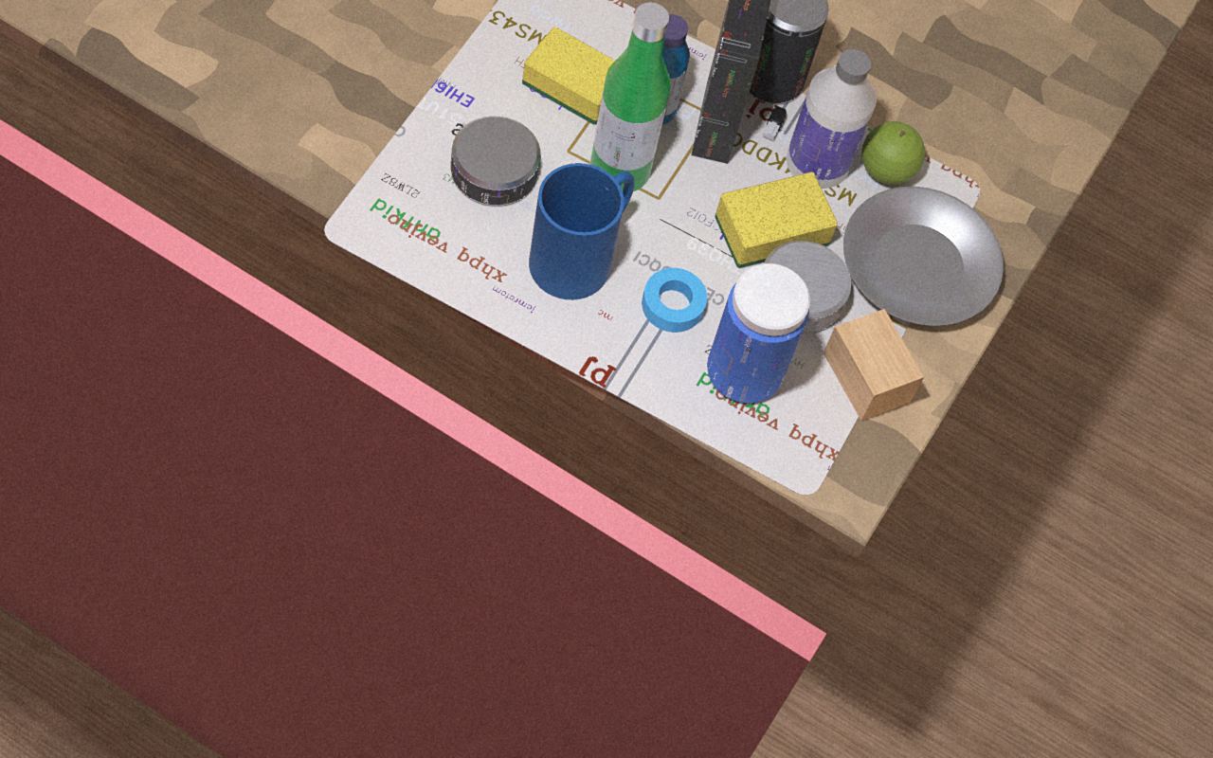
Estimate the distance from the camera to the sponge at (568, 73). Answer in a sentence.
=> That's 1.82 m.
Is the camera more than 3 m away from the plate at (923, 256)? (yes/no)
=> no
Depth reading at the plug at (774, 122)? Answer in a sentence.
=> It's 1.85 m away.
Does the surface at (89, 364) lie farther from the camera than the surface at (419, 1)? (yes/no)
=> no
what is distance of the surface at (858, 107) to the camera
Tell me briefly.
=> 1.73 m or so.
